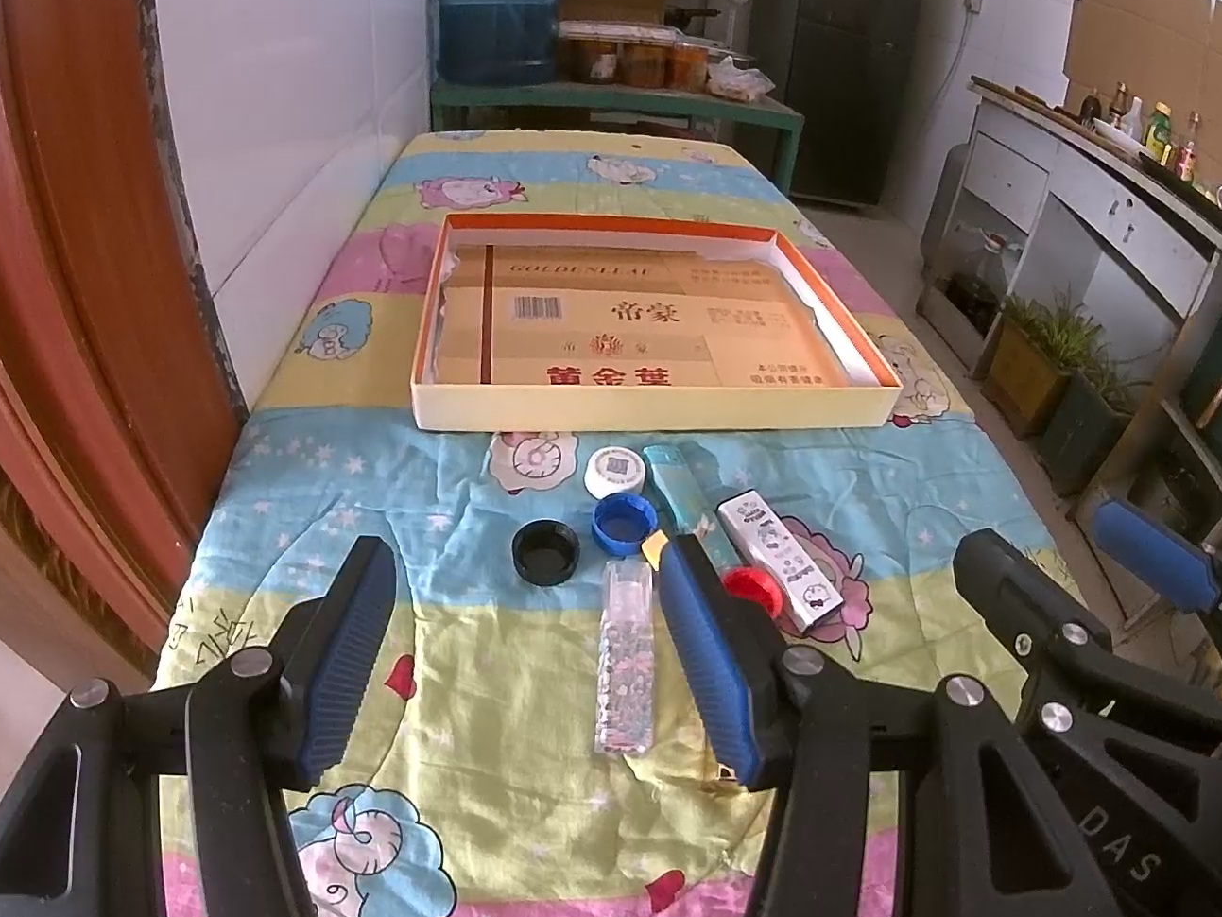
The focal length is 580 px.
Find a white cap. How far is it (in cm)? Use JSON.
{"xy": [614, 470], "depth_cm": 28.7}
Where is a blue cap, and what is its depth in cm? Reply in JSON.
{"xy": [622, 522], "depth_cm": 27.5}
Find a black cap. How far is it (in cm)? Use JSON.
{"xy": [543, 550], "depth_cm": 25.8}
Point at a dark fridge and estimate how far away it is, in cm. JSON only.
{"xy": [839, 21], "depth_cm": 159.3}
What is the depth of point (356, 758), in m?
0.183
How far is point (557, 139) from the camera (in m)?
0.779
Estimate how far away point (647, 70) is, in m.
1.103
